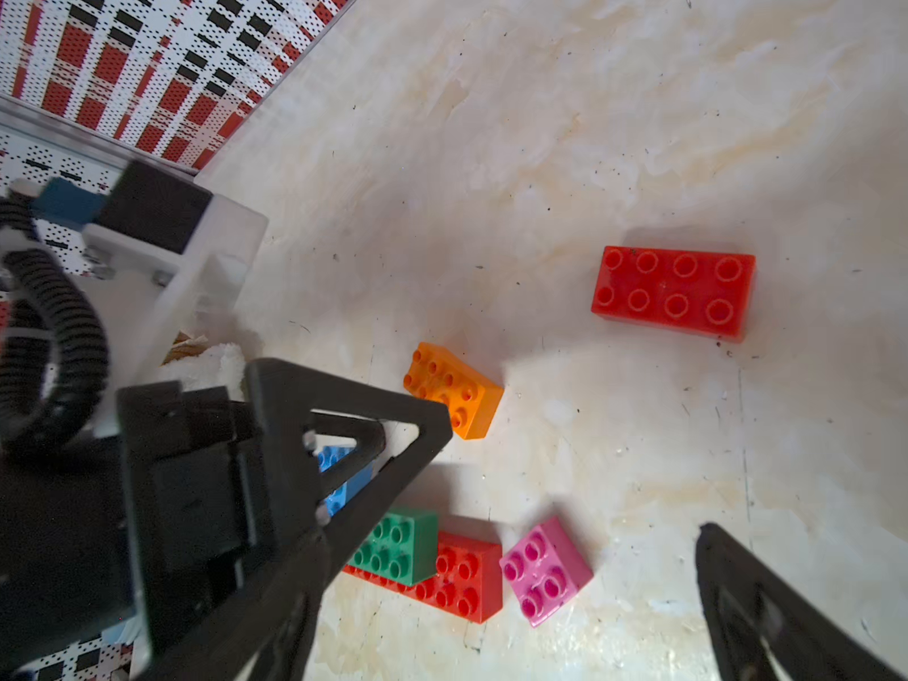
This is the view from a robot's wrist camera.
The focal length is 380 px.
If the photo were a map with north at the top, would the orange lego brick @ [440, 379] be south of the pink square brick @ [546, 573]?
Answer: no
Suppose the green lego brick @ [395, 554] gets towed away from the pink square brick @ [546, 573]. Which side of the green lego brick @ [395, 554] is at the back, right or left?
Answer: right
